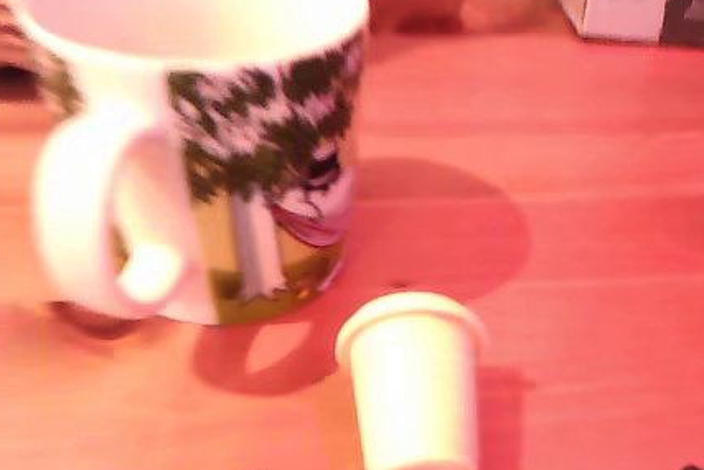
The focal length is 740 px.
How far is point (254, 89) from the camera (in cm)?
15.9
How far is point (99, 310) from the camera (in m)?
0.163
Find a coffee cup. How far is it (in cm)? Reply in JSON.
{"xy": [201, 126], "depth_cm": 16.1}
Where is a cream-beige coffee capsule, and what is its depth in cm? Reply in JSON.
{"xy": [416, 398], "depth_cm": 16.0}
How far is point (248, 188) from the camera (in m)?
0.175
